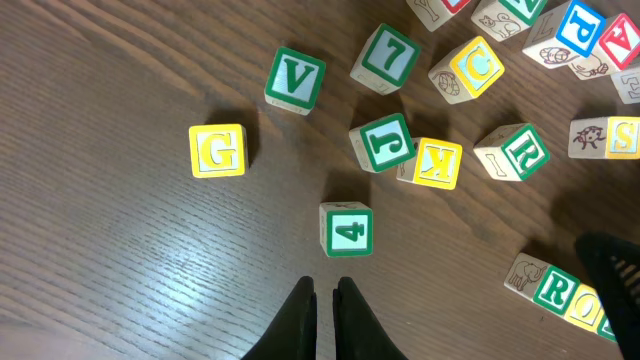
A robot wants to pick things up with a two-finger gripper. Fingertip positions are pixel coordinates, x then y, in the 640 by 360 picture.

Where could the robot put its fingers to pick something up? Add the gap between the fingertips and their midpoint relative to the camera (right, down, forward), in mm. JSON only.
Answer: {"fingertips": [[304, 226], [378, 223]], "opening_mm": 52, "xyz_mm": [14, 31, 228]}

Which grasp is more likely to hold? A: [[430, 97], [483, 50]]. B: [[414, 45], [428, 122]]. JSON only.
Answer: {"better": "A", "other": "slips"}

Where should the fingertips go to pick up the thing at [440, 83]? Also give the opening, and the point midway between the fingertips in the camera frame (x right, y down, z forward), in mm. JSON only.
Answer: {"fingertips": [[447, 37], [464, 112]], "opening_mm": 54, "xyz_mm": [96, -75, 231]}

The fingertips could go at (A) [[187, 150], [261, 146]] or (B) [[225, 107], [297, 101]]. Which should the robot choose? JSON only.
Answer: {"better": "A", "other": "slips"}

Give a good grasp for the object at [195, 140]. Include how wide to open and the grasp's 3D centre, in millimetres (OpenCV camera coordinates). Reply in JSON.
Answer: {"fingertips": [[182, 151], [265, 149]], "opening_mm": 53, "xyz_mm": [-64, -20, 212]}

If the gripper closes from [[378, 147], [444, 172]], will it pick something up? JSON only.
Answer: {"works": false, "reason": "finger_hits_object"}

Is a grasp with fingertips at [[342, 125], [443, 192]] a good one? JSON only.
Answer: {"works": true}

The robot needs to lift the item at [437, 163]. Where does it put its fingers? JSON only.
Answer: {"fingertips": [[387, 191], [410, 113]]}

